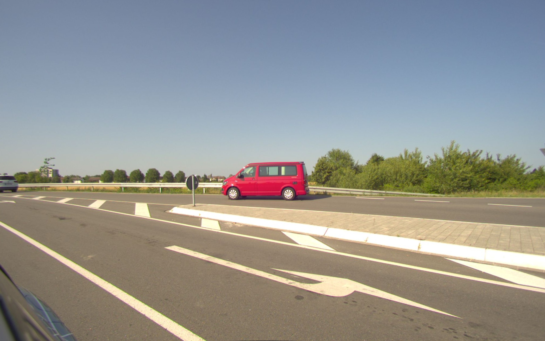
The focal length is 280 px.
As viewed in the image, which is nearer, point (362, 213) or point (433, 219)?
point (433, 219)

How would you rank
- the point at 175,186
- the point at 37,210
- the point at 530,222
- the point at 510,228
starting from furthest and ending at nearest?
the point at 175,186 > the point at 37,210 > the point at 530,222 > the point at 510,228

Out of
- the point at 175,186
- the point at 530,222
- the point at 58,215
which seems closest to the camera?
the point at 530,222

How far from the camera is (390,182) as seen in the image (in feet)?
113

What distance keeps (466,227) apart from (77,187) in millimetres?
29131

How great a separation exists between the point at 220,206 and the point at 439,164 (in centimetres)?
2611

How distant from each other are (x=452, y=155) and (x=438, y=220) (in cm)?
2651

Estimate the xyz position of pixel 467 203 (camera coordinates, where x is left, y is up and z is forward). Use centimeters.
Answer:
(-914, -152, 1298)

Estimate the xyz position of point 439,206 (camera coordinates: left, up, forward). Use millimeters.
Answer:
(-7167, -1505, 11858)

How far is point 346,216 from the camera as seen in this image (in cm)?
828

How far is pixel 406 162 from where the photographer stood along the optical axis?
33.1m

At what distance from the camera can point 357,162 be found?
67739mm

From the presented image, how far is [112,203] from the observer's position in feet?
48.7

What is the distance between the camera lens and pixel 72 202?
15624 mm

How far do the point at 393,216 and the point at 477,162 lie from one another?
29404 millimetres

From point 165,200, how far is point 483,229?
14.6 metres

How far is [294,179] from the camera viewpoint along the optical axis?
47.2 ft

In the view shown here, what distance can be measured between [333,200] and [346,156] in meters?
55.9

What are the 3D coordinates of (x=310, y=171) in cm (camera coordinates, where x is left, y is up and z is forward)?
(-214, -9, 1427)

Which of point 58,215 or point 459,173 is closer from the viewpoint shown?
point 58,215

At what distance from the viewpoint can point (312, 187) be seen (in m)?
14.2

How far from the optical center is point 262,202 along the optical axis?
46.7ft

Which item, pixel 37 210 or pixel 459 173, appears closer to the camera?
pixel 37 210
